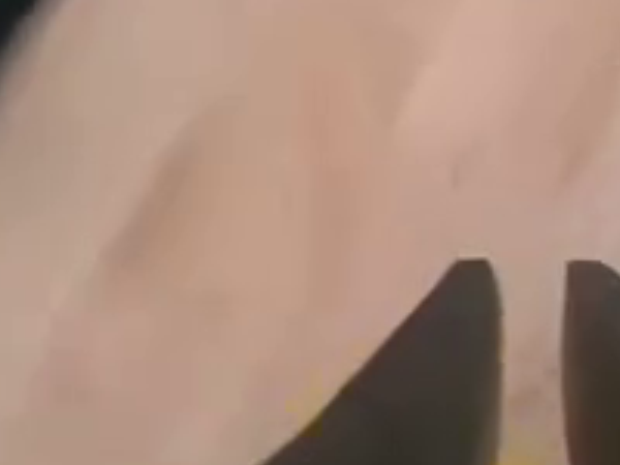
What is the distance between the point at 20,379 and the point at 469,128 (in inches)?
4.58

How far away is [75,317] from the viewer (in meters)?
0.24

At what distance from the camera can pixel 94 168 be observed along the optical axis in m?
0.26

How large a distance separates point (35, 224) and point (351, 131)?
0.08m

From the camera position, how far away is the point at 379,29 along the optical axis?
25.5 centimetres

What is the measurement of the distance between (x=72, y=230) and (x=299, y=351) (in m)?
0.06

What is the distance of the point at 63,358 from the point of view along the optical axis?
0.24 m

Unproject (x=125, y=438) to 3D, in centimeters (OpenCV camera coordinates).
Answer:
(-3.8, 4.3, 22.7)

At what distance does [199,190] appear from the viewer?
0.809 feet

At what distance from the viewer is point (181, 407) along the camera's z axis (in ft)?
0.74

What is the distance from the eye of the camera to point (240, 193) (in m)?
0.24

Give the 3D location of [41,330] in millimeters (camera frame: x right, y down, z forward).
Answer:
(-59, 21, 240)

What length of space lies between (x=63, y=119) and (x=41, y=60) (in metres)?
0.02

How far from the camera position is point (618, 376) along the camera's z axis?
81mm

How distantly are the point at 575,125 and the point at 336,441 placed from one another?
0.18 m

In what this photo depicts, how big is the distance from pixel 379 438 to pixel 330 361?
15.6 centimetres

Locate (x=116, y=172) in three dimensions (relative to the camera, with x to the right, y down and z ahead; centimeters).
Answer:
(-4.6, -1.5, 25.3)

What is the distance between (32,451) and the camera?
0.23m
